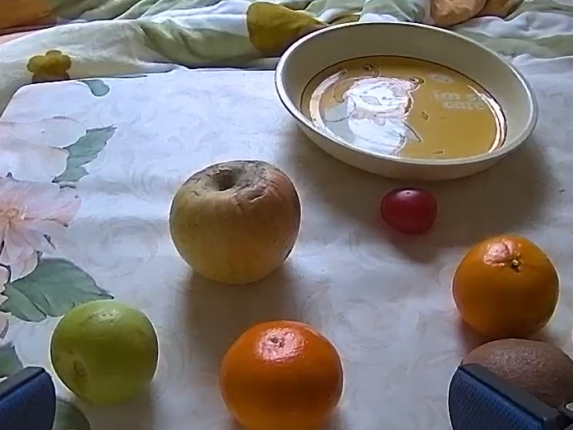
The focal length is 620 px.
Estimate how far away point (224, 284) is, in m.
0.346
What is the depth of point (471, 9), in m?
0.950
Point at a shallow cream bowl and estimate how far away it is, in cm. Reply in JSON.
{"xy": [405, 110], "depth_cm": 44.8}
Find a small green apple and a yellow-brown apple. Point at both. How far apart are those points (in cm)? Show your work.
Small green apple: at (104, 351), depth: about 27.0 cm
Yellow-brown apple: at (236, 222), depth: about 30.8 cm
Difference in the image plane: about 8.3 cm
Depth difference = 30.8 - 27.0 = 3.8 cm
Straight-line distance = sqrt(difference in the image plane^2 + depth difference^2) = sqrt(8.3^2 + 3.8^2) = 9.1 cm
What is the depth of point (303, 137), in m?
0.439
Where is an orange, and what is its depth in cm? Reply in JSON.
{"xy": [281, 380], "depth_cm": 26.0}
